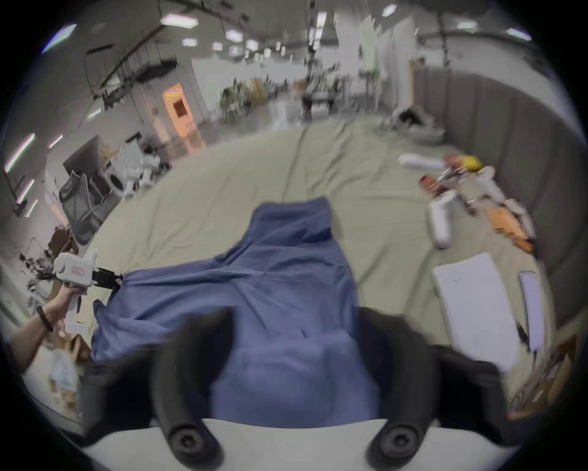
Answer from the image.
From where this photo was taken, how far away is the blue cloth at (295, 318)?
21.4 cm
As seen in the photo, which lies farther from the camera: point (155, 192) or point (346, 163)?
point (155, 192)
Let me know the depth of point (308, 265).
26.1 cm
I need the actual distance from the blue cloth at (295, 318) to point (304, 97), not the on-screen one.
416.9 cm
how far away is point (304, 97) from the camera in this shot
298.7 cm
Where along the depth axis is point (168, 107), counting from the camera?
431.4 cm
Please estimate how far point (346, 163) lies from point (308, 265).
32.7 cm
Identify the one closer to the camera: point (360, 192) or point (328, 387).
point (328, 387)
